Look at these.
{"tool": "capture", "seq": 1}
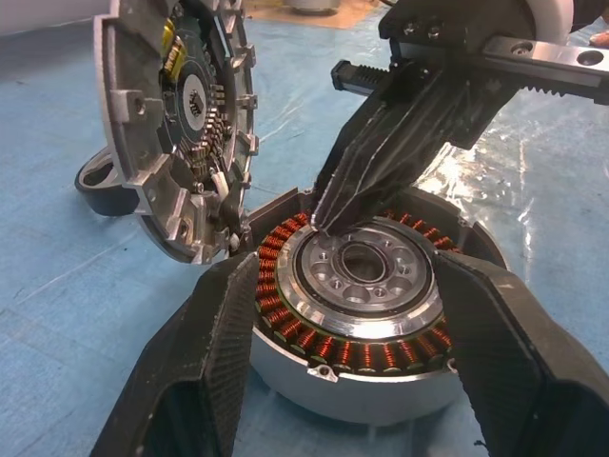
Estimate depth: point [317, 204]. 5.1 inches.
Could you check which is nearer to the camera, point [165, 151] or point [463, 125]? Point [165, 151].
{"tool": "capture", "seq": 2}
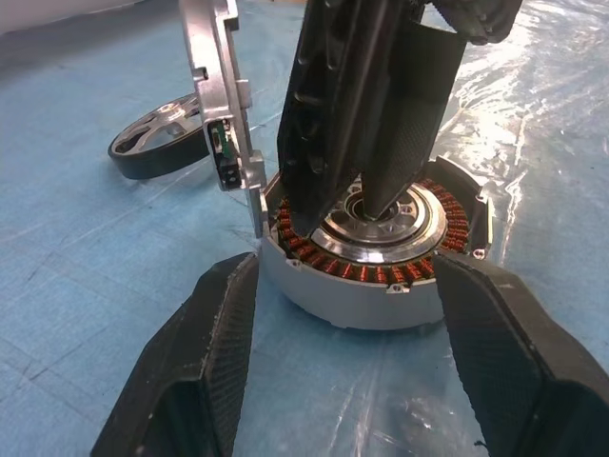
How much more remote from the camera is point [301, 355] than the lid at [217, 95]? 1.2 inches.
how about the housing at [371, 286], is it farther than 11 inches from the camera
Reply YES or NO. NO.
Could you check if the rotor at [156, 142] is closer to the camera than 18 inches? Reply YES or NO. YES.
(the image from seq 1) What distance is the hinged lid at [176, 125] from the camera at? 4.3 inches.
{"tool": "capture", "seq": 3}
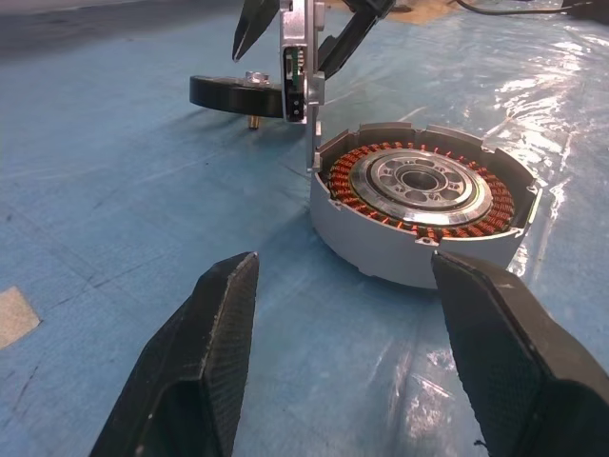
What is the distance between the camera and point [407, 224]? 5.5 inches.
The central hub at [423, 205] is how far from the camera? 5.8 inches.
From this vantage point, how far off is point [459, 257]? 3.9 inches.
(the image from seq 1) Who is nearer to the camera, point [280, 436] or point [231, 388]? Point [231, 388].
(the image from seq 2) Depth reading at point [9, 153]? 10.1 inches.
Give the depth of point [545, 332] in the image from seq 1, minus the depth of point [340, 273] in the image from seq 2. -2.4 inches.
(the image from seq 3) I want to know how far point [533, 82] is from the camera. 14.5 inches.
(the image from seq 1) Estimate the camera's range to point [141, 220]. 3.6 inches.
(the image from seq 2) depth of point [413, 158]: 4.5 inches.
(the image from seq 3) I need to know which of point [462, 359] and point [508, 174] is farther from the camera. Point [508, 174].
